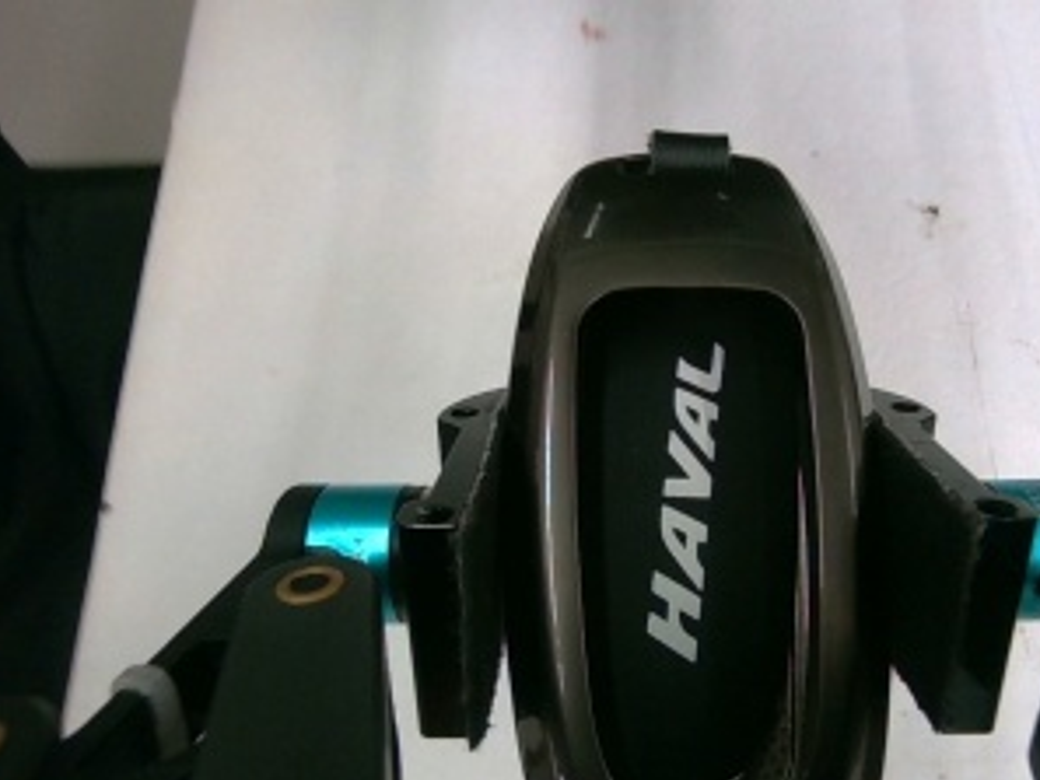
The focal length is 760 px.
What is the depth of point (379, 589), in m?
0.07
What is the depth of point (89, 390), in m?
0.39
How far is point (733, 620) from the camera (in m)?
0.08
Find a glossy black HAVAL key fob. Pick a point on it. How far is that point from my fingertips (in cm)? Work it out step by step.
Where the fingertips would meet: at (658, 463), depth ≈ 11.2 cm
Glossy black HAVAL key fob: at (688, 508), depth ≈ 7.5 cm
Ahead = object depth - fingertip depth = 7.5 - 11.2 = -3.7 cm
Right of the fingertips ≈ 0.0 cm
Down from the fingertips ≈ 0.2 cm
Distance = √(ahead² + right² + down²) = √((-3.7)² + 0.0² + 0.2²) = 3.7 cm
